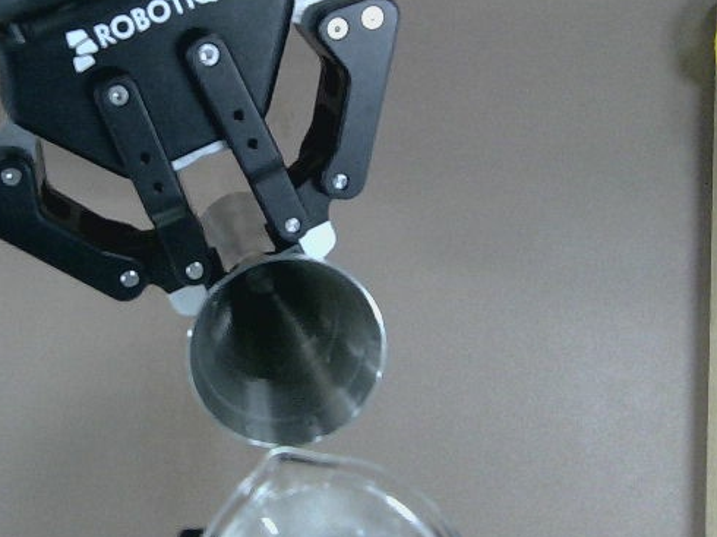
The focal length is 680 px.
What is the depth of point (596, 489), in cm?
36.6
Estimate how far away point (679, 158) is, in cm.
36.8
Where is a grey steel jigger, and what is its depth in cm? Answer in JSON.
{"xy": [288, 332], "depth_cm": 18.9}
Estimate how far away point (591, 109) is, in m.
0.367
